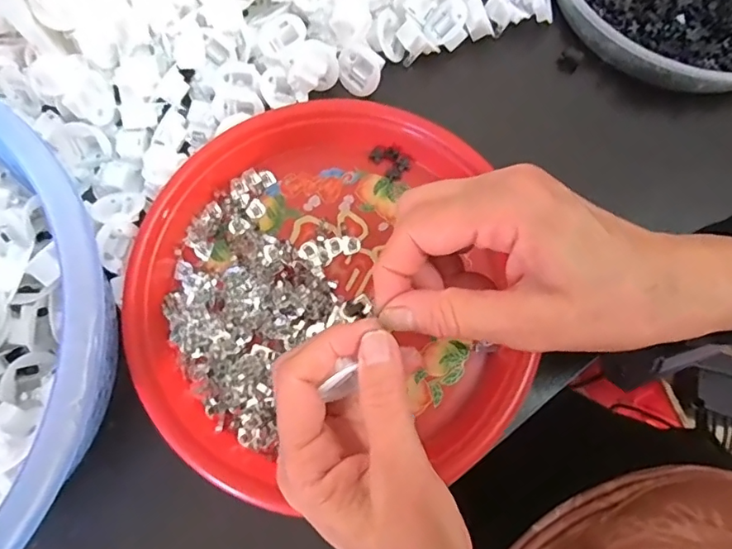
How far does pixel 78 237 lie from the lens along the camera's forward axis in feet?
0.75

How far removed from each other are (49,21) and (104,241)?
0.463 feet

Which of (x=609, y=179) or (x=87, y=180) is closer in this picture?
(x=87, y=180)

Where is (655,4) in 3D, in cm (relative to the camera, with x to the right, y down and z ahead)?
(20.1, -18.7, 35.6)

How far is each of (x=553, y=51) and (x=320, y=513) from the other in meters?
0.35

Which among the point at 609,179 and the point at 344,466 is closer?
the point at 344,466

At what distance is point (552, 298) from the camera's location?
18.9 cm

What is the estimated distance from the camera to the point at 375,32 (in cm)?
34.4

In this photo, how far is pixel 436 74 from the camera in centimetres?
37.4

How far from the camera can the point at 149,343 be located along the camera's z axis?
0.997ft

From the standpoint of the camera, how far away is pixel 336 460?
0.690ft

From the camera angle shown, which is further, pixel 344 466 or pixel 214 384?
pixel 214 384

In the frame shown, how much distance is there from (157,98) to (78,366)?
0.20 metres

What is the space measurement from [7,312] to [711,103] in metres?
0.45

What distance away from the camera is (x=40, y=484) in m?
0.21

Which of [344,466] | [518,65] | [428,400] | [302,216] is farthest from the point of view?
[518,65]

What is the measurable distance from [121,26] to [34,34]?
54 mm

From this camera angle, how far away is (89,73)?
327mm

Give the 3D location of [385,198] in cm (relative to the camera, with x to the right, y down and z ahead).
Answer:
(1.3, -5.0, 33.9)

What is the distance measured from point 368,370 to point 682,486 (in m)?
0.26

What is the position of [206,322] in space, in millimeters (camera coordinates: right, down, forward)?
(-100, 30, 323)

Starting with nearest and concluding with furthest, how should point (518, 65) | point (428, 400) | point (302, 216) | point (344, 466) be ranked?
point (344, 466)
point (428, 400)
point (302, 216)
point (518, 65)

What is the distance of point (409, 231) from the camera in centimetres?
20.6
